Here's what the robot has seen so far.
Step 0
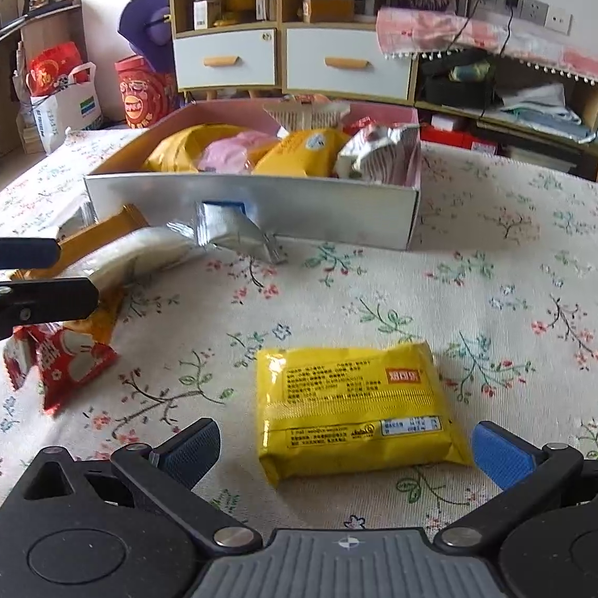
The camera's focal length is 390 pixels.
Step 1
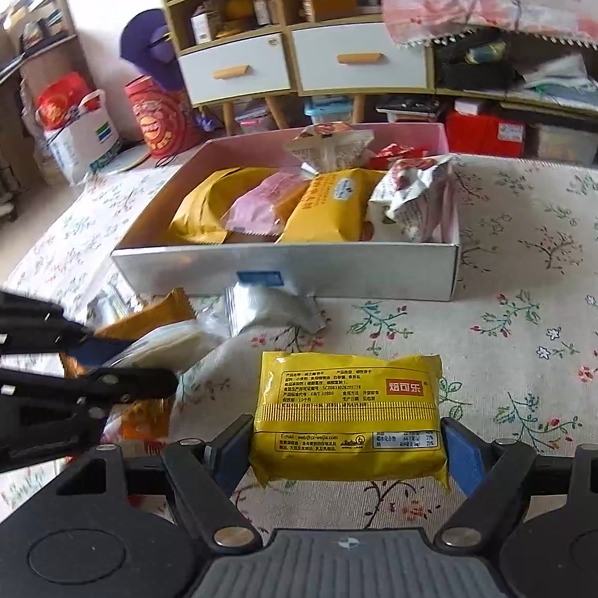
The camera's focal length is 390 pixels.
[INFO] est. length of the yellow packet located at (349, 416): 2.6 in
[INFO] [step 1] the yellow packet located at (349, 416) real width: 1.8 in
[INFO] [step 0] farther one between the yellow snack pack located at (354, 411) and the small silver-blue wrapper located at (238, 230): The small silver-blue wrapper
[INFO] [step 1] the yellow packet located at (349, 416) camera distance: 5.2 in
